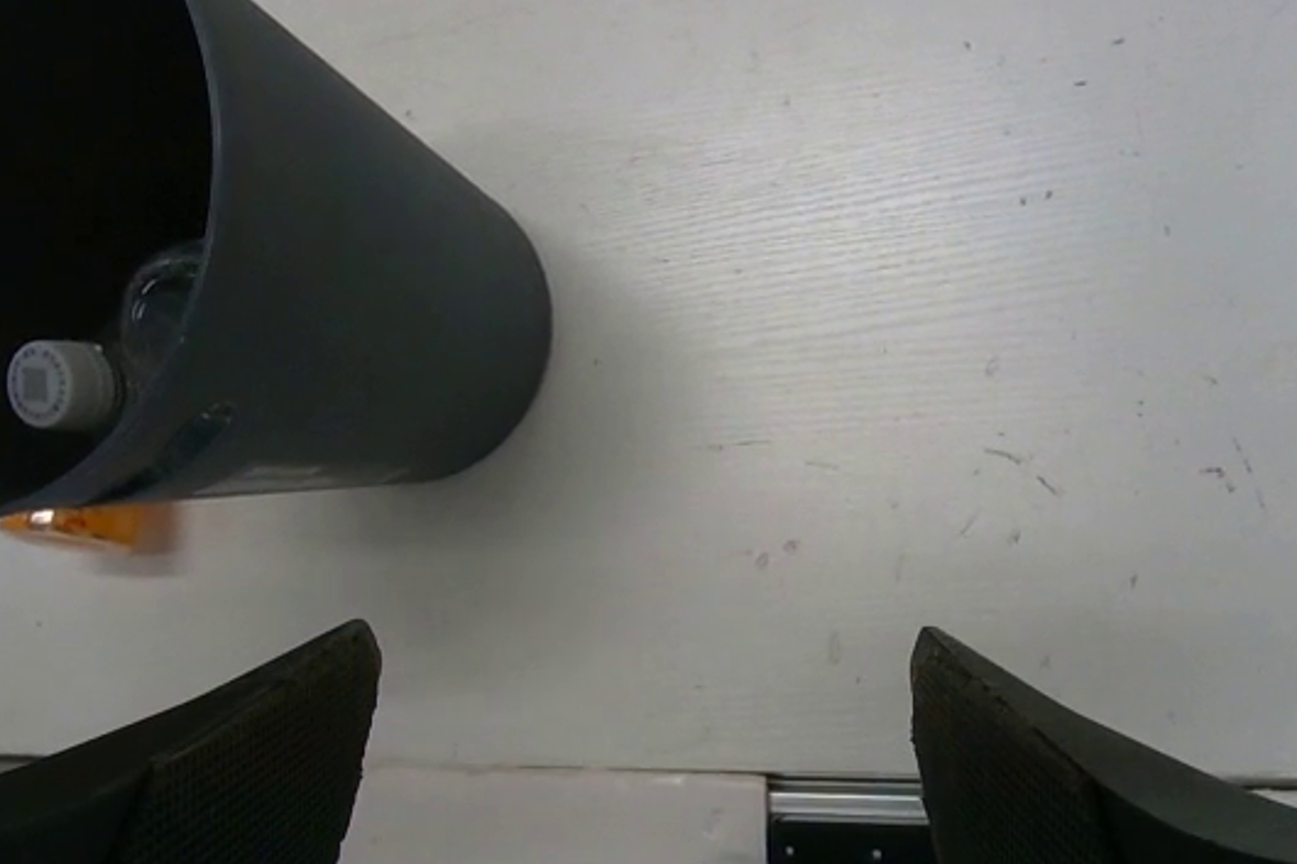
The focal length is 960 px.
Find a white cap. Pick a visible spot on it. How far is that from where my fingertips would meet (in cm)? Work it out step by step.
Where the fingertips would meet: pixel (640, 650), depth ≈ 14.9 cm
White cap: pixel (62, 383), depth ≈ 31.1 cm
Ahead = object depth - fingertip depth = 31.1 - 14.9 = 16.2 cm
Right of the fingertips ≈ -19.6 cm
Down from the fingertips ≈ -6.9 cm
Distance = sqrt(ahead^2 + right^2 + down^2) = sqrt(16.2^2 + (-19.6)^2 + (-6.9)^2) = 26.3 cm
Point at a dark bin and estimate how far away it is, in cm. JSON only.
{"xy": [106, 111], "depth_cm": 34.5}
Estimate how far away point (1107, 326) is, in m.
0.408
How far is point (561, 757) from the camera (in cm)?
48.6
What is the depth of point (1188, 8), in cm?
39.5
